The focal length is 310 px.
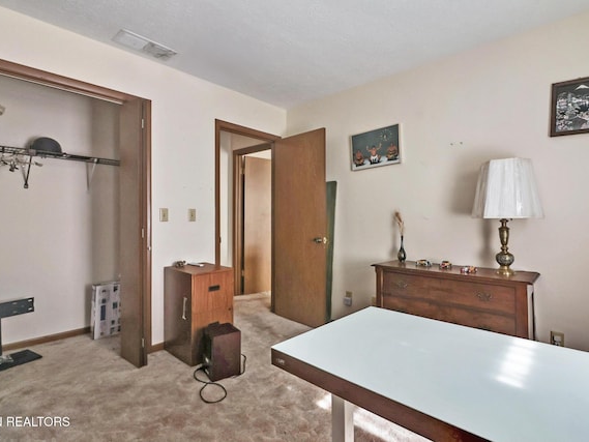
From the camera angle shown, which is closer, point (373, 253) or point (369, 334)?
point (369, 334)

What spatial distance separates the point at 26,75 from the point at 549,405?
3.10 m

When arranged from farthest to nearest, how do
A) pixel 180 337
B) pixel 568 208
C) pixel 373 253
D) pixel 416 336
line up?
pixel 373 253 → pixel 180 337 → pixel 568 208 → pixel 416 336

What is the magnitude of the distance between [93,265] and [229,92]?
2308 millimetres

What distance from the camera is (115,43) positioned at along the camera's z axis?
7.94 feet

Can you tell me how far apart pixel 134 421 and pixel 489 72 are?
3.32 meters

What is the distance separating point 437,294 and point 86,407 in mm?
2367

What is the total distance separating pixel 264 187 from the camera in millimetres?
4661

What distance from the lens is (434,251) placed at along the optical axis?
8.45 ft

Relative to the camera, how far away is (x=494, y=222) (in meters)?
2.25

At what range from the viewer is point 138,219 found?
2.50m

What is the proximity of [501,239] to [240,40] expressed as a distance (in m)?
2.37

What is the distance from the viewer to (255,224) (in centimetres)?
456

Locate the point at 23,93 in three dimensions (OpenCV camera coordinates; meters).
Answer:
(-2.47, -1.16, 2.92)

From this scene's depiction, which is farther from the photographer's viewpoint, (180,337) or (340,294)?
(340,294)

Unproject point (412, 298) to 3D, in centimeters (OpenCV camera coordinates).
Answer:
(89, 58, 227)

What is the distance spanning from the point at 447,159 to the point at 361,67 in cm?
111

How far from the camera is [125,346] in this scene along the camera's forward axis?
2.59 m

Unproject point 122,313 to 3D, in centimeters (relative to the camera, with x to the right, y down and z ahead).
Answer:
(-143, 77, 264)

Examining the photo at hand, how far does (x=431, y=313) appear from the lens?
2179 millimetres

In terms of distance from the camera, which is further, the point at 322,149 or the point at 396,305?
the point at 322,149

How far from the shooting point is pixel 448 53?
7.98 feet

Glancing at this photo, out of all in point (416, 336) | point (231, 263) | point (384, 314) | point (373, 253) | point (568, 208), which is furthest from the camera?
point (231, 263)
